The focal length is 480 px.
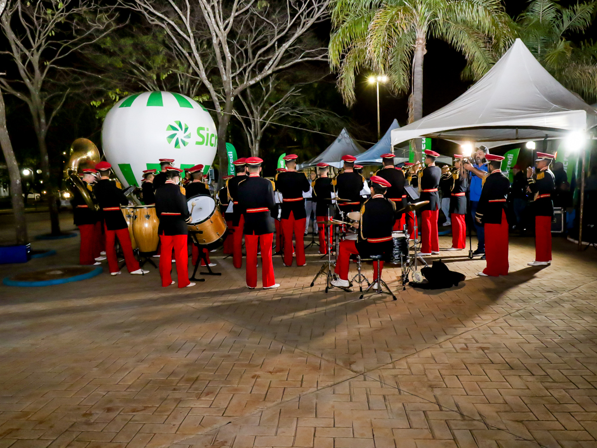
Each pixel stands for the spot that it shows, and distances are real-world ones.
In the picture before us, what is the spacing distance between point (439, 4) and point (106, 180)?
9.86m

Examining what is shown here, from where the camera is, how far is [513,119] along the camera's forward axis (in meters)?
8.55

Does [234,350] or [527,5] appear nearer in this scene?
[234,350]

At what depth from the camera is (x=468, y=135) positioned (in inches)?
493

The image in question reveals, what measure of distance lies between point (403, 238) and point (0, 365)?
211 inches

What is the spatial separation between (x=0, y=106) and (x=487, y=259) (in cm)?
1093

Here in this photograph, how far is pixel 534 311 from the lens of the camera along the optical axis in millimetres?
6344

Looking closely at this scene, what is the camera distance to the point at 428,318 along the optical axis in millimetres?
6134

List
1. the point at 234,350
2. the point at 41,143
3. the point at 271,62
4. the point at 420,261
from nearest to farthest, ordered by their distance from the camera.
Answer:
the point at 234,350
the point at 420,261
the point at 41,143
the point at 271,62

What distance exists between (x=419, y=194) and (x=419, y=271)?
2.68 meters

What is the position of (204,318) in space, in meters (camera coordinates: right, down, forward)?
(-1.24, 1.25, 6.27)

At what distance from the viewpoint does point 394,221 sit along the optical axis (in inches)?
277

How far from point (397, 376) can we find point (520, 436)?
1.24m

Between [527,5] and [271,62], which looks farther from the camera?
[527,5]

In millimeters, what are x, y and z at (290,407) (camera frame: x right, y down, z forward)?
(-63, 1481, 3837)

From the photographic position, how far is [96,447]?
3326mm

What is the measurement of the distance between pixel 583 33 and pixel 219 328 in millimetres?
23582

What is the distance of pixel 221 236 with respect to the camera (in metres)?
9.51

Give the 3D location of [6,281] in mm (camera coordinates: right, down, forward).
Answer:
(-5336, 1058, 8637)

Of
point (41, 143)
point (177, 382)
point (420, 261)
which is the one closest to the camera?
point (177, 382)

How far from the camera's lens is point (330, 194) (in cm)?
1020

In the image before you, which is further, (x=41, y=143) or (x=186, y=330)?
(x=41, y=143)

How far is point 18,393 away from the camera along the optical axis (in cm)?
419
